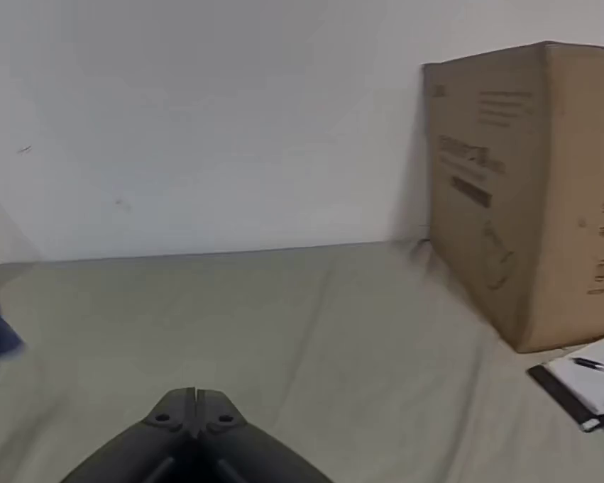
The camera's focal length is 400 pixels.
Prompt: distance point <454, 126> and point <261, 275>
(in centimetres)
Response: 59.6 cm

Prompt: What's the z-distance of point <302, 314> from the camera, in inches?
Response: 32.1 in

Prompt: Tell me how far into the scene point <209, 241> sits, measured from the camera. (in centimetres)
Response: 119.9 cm

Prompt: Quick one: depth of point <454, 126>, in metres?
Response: 0.913 m

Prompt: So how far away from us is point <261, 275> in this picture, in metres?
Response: 1.012 m

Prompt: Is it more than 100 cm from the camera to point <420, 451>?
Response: nope

